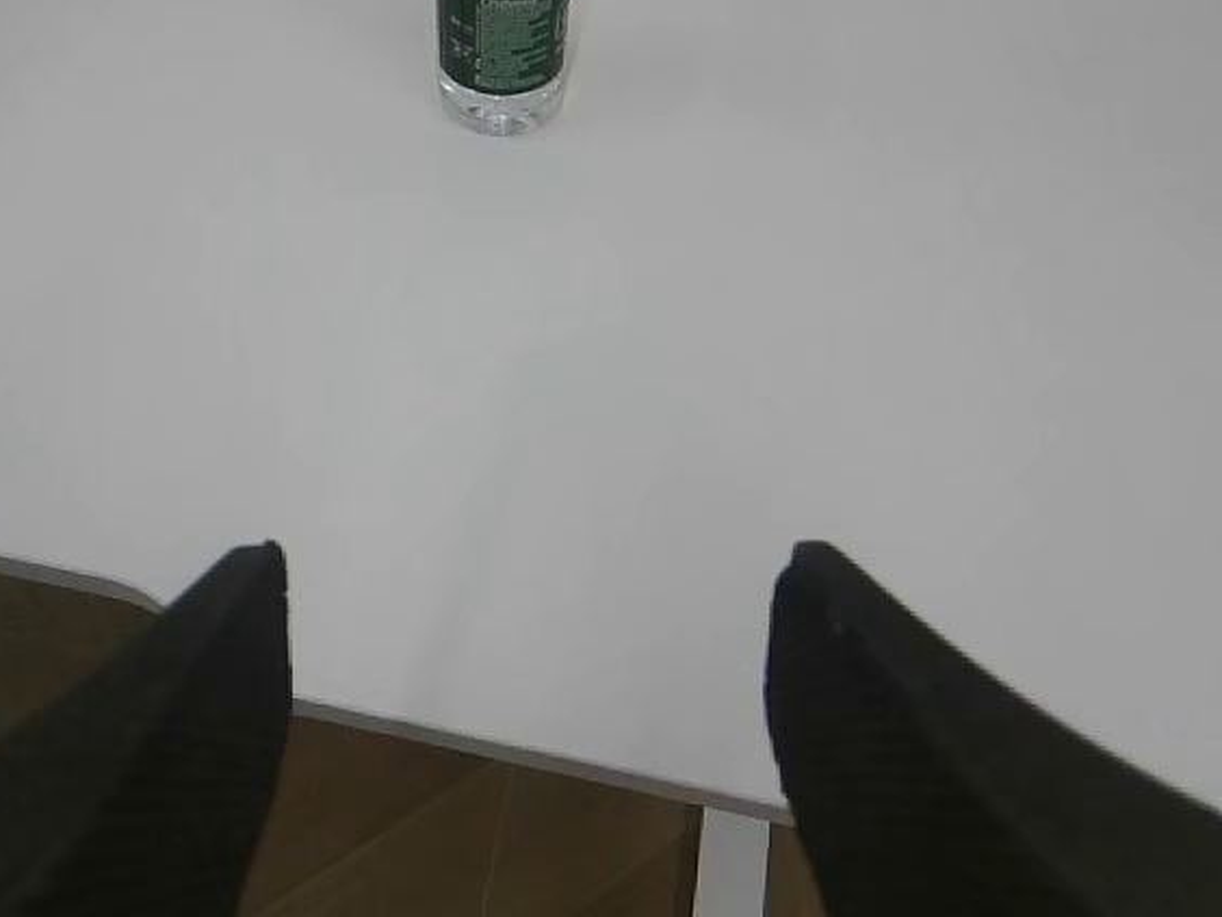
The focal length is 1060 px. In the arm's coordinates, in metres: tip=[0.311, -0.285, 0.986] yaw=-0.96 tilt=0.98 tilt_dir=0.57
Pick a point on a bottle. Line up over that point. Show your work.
Bottle: at (503, 18)
Spot straight below the gripper: (465, 848)
Gap right in the picture: about 0.011 m
Gap up in the picture: about 0.311 m
Picture right, in the arm's axes = (cos(yaw), sin(yaw)) = (cos(-0.96), sin(-0.96)) = (0.574, -0.819)
Picture up, in the arm's axes = (-sin(yaw), cos(yaw)) = (0.819, 0.574)
Move = gap right * picture right + gap up * picture up = 0.011 * (0.574, -0.819) + 0.311 * (0.819, 0.574) = (0.261, 0.170) m
New position = tip + move = (0.311, -0.285) + (0.261, 0.170) = (0.572, -0.115) m
Length of the move = sqrt(0.261^2 + 0.170^2) = 0.311 m
Lined up before moving (within 0.02 m)? 0.311 >= 0.02, so no
